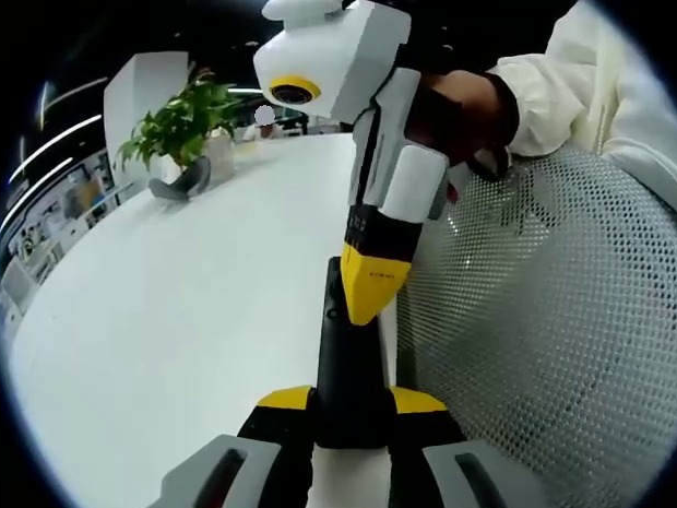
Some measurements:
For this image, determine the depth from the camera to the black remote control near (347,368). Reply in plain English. Estimated at 110 mm.
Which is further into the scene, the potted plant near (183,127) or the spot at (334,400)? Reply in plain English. My answer is the potted plant near (183,127).
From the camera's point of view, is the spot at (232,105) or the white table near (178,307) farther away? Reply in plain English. The spot at (232,105).
